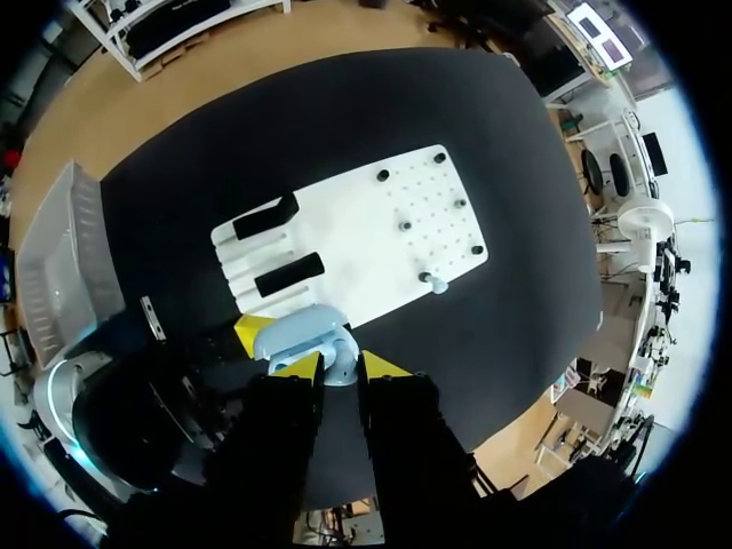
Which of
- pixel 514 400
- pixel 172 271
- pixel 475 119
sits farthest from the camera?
pixel 514 400

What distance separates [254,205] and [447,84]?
334 millimetres

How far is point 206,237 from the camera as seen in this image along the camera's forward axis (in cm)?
23.6

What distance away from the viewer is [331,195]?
249 millimetres

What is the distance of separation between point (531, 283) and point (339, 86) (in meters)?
0.40

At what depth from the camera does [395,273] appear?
10.26 inches

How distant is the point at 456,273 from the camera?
0.895 feet

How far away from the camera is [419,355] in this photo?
27.4 cm

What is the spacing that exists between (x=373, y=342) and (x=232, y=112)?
1.091ft

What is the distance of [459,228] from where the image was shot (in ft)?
0.89

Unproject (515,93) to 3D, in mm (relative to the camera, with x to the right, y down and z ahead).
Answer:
(318, -337, 293)

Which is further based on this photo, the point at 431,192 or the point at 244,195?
the point at 431,192

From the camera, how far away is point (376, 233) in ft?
0.84

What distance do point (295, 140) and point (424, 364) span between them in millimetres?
311

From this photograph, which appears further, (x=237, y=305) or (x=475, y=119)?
(x=475, y=119)

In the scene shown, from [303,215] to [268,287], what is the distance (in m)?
0.08

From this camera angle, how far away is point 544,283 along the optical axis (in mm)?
304

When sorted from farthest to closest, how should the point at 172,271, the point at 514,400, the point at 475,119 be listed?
the point at 514,400
the point at 475,119
the point at 172,271

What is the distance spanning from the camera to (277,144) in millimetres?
244

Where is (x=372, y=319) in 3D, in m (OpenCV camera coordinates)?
(0.023, 0.057, 0.260)

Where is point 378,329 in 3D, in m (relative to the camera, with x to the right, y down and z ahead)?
(0.031, 0.071, 0.265)

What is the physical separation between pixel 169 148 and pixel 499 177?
456 millimetres

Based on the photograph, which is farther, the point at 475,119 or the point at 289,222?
the point at 475,119
